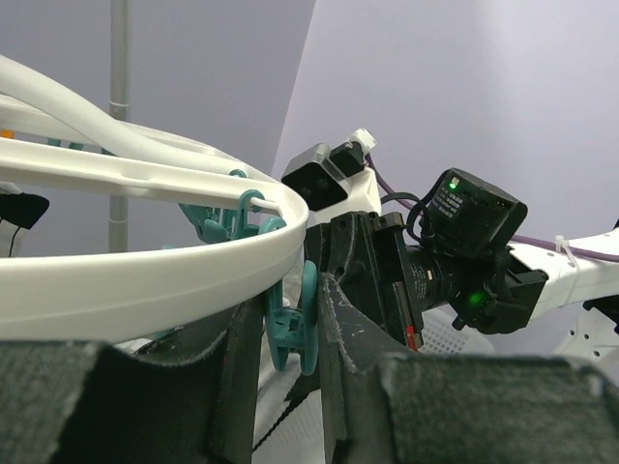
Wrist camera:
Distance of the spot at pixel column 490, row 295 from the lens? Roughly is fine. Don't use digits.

three hundred fourteen millimetres

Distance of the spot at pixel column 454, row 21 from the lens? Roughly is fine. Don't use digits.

seven hundred thirty-two millimetres

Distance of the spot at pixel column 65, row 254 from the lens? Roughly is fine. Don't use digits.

six hundred seventy-four millimetres

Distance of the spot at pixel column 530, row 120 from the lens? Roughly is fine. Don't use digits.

six hundred ninety-nine millimetres

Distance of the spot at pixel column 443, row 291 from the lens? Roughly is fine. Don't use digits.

three hundred six millimetres

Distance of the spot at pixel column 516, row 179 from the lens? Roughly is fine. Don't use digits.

seven hundred thirty-four millimetres

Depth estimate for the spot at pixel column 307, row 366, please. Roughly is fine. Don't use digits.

one hundred fifty-five millimetres

